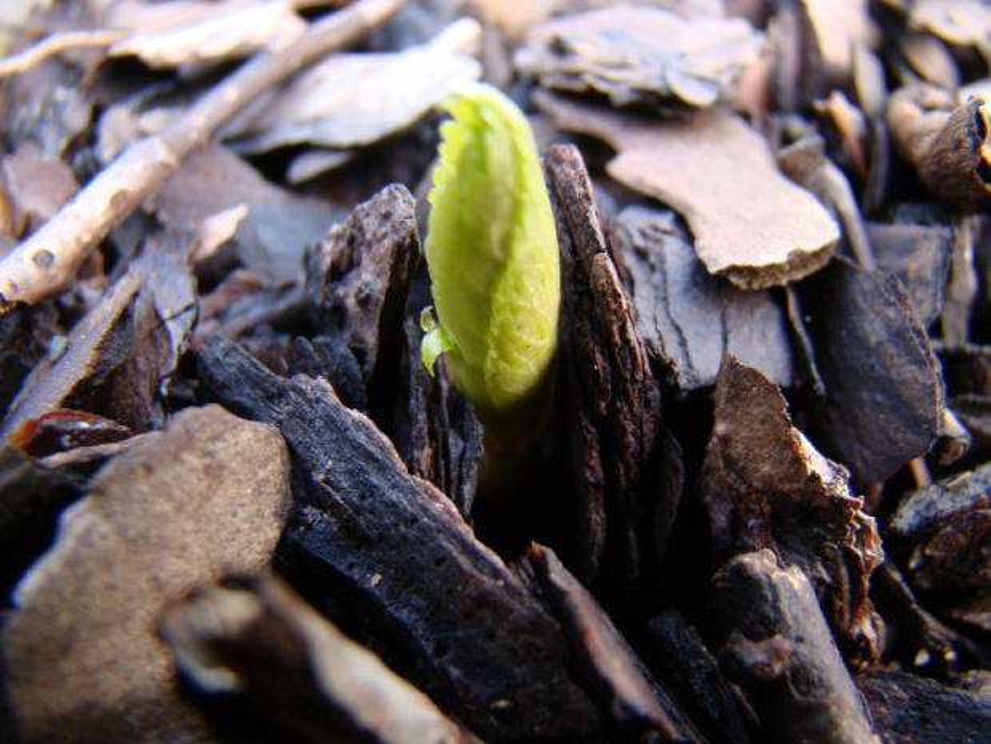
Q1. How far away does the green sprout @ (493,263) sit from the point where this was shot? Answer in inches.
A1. 2.7

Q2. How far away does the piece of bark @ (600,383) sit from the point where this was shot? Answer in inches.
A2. 3.0

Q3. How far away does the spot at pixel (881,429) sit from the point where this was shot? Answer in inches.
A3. 3.2

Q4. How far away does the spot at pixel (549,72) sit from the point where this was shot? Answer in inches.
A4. 4.3

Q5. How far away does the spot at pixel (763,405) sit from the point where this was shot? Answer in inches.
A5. 2.8

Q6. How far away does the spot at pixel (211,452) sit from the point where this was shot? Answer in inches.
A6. 2.5

